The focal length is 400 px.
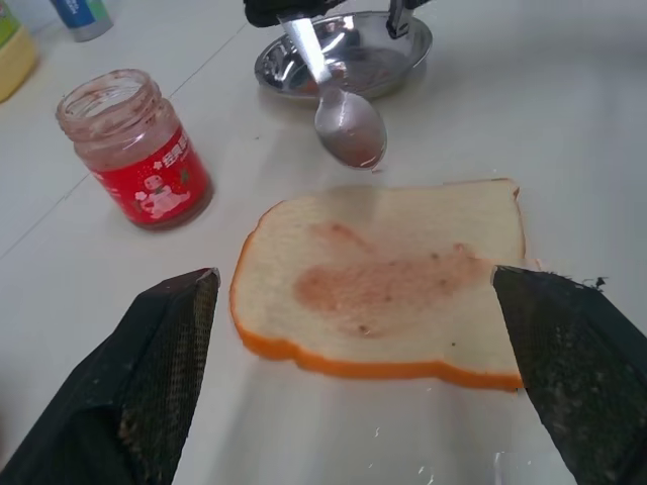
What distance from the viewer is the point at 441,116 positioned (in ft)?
0.893

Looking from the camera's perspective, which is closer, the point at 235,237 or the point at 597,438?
the point at 597,438

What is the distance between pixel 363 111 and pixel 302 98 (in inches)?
4.48

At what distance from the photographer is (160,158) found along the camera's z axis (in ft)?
0.711

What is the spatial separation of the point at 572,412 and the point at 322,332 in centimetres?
11.3

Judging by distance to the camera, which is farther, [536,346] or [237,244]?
[237,244]

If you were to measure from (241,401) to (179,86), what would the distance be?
329mm

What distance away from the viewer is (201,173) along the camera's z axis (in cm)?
24.9

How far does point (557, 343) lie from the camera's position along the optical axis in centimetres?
7.3

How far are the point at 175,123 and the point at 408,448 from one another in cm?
19.9

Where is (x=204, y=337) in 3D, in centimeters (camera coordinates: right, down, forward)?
(-2.7, 2.1, 9.1)

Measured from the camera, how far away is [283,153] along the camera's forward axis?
28.1cm

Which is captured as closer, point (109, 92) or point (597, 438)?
point (597, 438)

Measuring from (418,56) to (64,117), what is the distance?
0.238 meters

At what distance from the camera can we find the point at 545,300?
7.7cm

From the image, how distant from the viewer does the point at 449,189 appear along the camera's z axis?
0.217 meters

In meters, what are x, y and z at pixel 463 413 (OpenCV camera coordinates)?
(0.053, 0.063, 0.149)

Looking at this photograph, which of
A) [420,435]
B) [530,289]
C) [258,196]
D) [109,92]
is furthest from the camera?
[258,196]

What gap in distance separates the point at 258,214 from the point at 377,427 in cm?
14.2

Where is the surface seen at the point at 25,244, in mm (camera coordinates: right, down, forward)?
(-204, -3, 273)

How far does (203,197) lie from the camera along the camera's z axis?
25.3 centimetres

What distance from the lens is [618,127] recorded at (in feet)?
0.760

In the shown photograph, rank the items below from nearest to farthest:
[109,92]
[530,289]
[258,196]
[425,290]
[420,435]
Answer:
1. [530,289]
2. [420,435]
3. [425,290]
4. [109,92]
5. [258,196]
